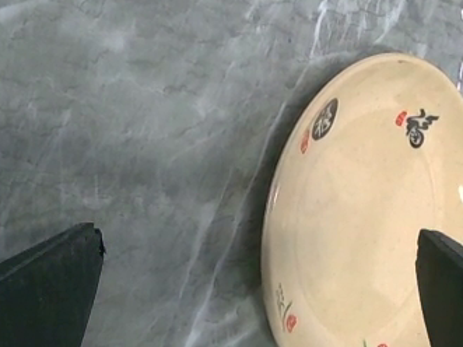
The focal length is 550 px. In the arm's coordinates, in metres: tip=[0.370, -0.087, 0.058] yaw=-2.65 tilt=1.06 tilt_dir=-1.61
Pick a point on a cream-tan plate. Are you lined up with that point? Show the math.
Cream-tan plate: at (372, 241)
Going straight down, the gripper lands at: (169, 223)
Error right in the picture ≈ 0.103 m
Error up in the picture ≈ -0.015 m
Picture right, in the arm's axes = (cos(yaw), sin(yaw)) = (cos(-2.65), sin(-2.65)) = (-0.882, -0.472)
Picture up, in the arm's axes = (-sin(yaw), cos(yaw)) = (0.472, -0.882)
Move = error right * picture right + error up * picture up = 0.103 * (-0.882, -0.472) + (-0.015) * (0.472, -0.882) = (-0.098, -0.035) m
Target = tip + move = (0.370, -0.087) + (-0.098, -0.035) = (0.272, -0.122) m
Length of the move = sqrt((-0.098)^2 + (-0.035)^2) = 0.104 m
Lined up (within 0.02 m)? 0.104 >= 0.02, so no
